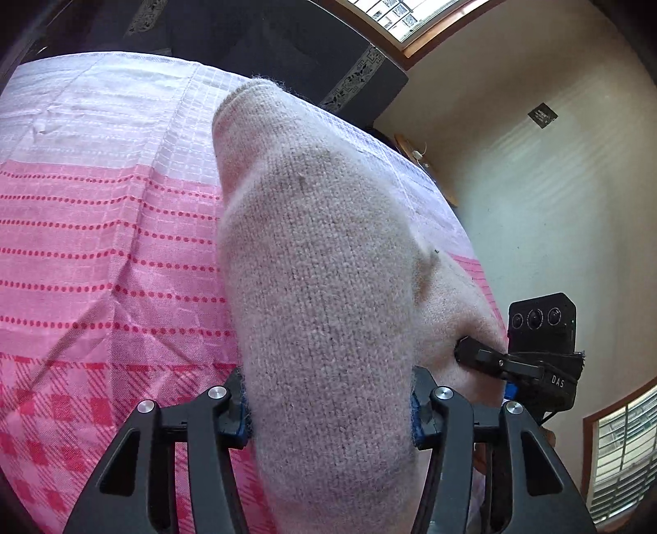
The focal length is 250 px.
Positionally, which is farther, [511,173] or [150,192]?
[511,173]

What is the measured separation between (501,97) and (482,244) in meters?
1.174

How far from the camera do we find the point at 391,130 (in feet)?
4.784

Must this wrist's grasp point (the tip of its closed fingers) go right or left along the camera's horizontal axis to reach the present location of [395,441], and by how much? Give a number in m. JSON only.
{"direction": "right", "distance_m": 0.022}

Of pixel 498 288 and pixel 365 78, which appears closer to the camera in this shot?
pixel 365 78

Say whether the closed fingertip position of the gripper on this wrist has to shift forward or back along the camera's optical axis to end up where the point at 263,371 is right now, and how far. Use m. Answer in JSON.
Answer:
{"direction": "back", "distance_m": 0.051}

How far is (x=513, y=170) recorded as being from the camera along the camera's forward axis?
1.220m

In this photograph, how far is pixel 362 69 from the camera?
91.7cm

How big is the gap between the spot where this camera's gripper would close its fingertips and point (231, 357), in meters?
0.063

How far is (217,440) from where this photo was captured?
0.057m

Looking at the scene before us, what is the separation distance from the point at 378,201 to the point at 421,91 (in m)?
1.733

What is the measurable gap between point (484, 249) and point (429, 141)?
2.949 feet

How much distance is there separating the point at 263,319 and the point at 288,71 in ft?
3.813

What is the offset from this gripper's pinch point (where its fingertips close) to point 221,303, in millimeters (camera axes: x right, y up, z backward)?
(-70, 19, -23)

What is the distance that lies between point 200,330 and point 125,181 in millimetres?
129

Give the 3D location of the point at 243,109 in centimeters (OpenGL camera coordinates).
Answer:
(-4.8, 9.5, -11.2)

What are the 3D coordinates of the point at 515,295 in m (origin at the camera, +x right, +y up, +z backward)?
(1.134, -0.100, -1.246)

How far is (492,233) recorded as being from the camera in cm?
136.3

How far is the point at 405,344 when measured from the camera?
0.087m

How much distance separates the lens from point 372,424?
0.071 m

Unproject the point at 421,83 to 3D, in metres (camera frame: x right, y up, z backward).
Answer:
(0.584, 1.247, -1.176)

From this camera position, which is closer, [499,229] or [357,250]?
[357,250]

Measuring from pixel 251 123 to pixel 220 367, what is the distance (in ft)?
0.453

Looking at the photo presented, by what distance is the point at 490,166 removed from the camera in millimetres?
1341

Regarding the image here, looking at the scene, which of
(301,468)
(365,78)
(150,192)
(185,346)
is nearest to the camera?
(301,468)

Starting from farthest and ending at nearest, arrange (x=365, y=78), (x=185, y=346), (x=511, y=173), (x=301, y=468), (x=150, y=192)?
(x=511, y=173) → (x=365, y=78) → (x=150, y=192) → (x=185, y=346) → (x=301, y=468)

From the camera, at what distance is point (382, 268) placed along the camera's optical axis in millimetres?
90
